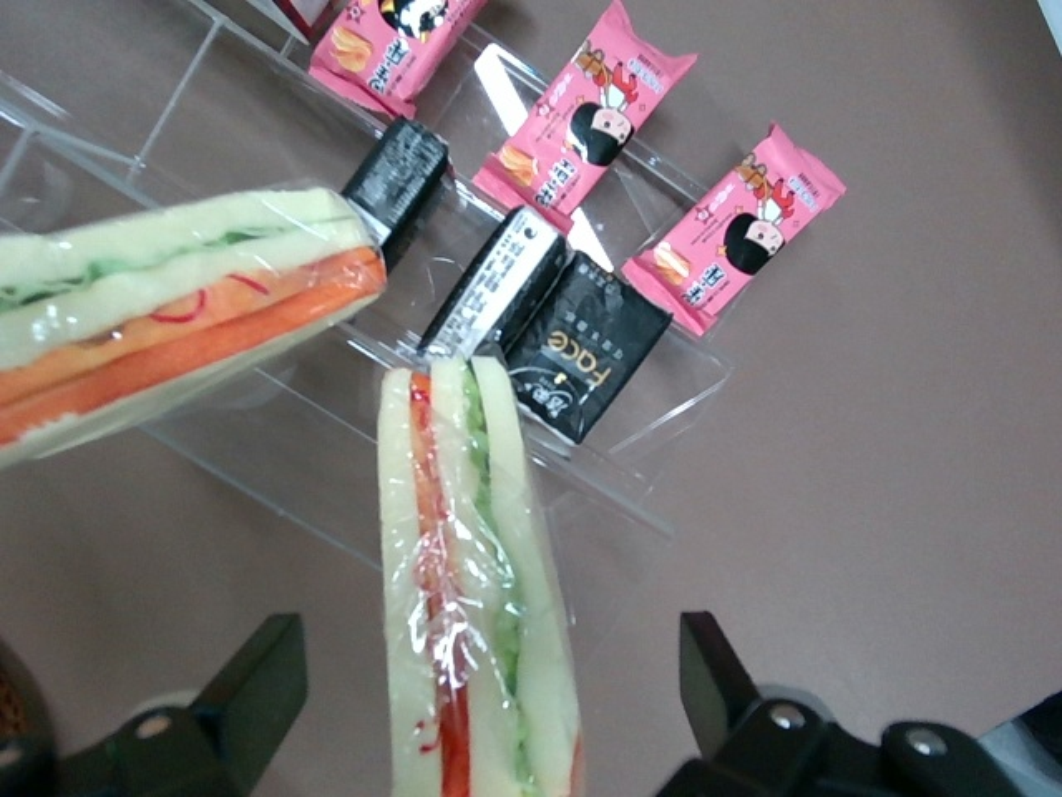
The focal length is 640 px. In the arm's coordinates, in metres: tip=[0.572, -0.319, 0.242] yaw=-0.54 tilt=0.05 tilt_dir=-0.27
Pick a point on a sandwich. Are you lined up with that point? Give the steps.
Sandwich: at (468, 623)
Where the gripper would land: (500, 559)
Offset right in the image ≈ -0.009 m
Offset up in the image ≈ -0.014 m
Image right, in the arm's axes = (cos(yaw), sin(yaw)) = (cos(-0.54), sin(-0.54)) = (0.858, -0.514)
Image up, in the arm's axes = (-sin(yaw), cos(yaw)) = (0.514, 0.858)
Move = offset right × image right + offset up × image up = -0.009 × (0.858, -0.514) + (-0.014) × (0.514, 0.858) = (-0.015, -0.007) m
New position = tip + move = (0.572, -0.319) + (-0.015, -0.007) = (0.557, -0.326) m
Distance to move = √((-0.015)² + (-0.007)²) = 0.017 m
Lined up (within 0.02 m)? 0.017 < 0.02, so yes
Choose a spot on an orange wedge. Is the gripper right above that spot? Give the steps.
Orange wedge: at (175, 356)
Where the gripper would land: (500, 559)
Offset right in the image ≈ -0.093 m
Offset up in the image ≈ 0.064 m
Image right, in the arm's axes = (cos(yaw), sin(yaw)) = (cos(-0.54), sin(-0.54)) = (0.858, -0.514)
Image up, in the arm's axes = (-sin(yaw), cos(yaw)) = (0.514, 0.858)
Move = offset right × image right + offset up × image up = -0.093 × (0.858, -0.514) + 0.064 × (0.514, 0.858) = (-0.047, 0.103) m
New position = tip + move = (0.572, -0.319) + (-0.047, 0.103) = (0.525, -0.216) m
Distance to move = √((-0.047)² + 0.103²) = 0.113 m
Lined up (within 0.02 m)? 0.113 ≥ 0.02, so no
